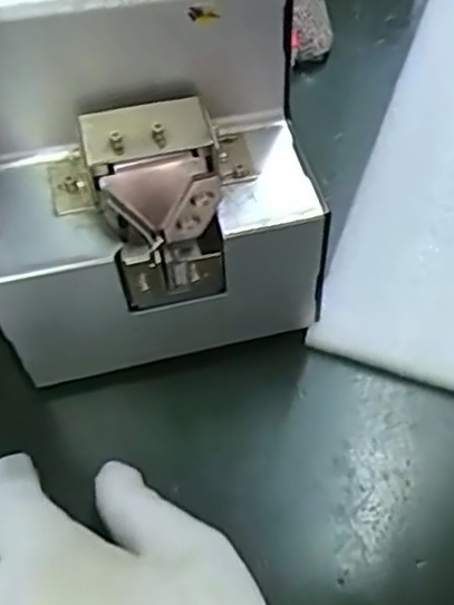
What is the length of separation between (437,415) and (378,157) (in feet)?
0.47

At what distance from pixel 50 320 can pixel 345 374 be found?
0.12 metres

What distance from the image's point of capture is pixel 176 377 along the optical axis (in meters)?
0.32

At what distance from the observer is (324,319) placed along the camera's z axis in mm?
306

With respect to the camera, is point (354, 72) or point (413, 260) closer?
point (413, 260)

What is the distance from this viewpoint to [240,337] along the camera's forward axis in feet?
1.00

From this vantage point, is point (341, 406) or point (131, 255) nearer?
point (131, 255)

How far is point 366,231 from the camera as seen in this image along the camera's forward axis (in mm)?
331

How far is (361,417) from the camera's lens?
29.2 centimetres

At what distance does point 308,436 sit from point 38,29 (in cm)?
18.4

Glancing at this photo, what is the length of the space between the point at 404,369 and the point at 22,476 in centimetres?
15.7

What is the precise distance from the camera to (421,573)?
0.851 feet

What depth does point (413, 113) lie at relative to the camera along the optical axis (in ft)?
1.24

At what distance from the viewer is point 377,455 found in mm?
284

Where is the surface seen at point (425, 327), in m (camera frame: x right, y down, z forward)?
(0.088, 0.011, 0.303)

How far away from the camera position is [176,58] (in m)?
0.26

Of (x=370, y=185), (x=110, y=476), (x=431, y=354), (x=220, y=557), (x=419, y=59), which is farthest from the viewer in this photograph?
(x=419, y=59)

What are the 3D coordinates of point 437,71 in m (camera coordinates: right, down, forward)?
(0.123, -0.135, 0.392)

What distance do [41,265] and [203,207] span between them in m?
0.06

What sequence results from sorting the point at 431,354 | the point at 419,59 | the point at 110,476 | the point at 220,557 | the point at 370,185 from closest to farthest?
the point at 220,557 → the point at 110,476 → the point at 431,354 → the point at 370,185 → the point at 419,59

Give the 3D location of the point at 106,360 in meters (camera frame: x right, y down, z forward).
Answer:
(-0.049, 0.023, 0.294)

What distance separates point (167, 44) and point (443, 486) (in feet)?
0.65
